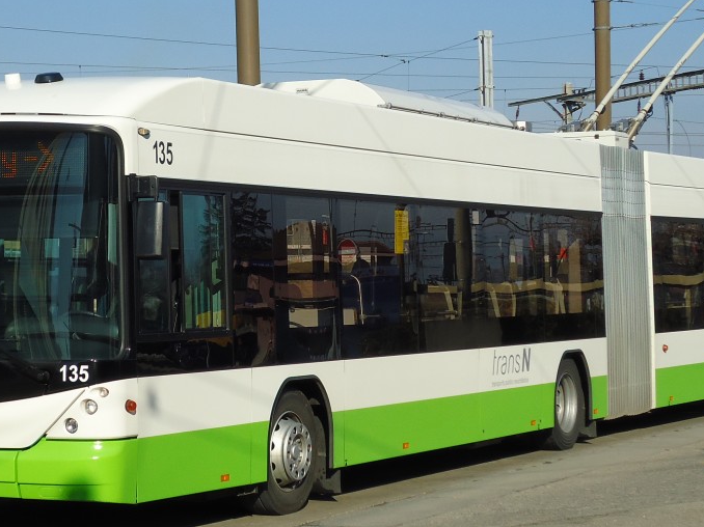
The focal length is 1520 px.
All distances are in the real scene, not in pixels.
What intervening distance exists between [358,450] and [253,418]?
5.28 feet

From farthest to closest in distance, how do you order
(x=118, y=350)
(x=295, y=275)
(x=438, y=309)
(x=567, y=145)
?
(x=567, y=145)
(x=438, y=309)
(x=295, y=275)
(x=118, y=350)

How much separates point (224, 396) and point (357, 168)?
2808 mm

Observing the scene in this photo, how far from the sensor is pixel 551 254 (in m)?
16.0

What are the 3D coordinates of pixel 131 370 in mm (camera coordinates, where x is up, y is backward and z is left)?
(-689, -9663, 1411)

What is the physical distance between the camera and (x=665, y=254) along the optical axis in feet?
62.2

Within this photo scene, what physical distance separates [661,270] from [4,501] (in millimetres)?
9352

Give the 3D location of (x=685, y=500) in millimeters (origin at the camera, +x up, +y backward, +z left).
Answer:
(-1860, -12150, -2615)

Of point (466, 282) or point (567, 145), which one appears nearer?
point (466, 282)

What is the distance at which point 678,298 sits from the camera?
19174mm

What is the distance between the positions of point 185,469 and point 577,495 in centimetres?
382

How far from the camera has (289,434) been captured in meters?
11.5

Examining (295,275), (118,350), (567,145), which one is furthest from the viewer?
(567,145)

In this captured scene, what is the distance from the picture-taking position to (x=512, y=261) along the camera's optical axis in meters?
15.1

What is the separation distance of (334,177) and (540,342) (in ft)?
13.7

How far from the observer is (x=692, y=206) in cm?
1981

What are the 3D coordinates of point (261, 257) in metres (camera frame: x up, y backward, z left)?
(0.04, -11.20, 0.67)

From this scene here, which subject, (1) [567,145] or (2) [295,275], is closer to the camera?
(2) [295,275]

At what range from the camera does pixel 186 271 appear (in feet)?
33.9

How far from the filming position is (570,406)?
16444 mm

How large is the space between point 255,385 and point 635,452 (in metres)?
6.26

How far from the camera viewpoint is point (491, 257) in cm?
1469

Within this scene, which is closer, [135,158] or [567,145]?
[135,158]
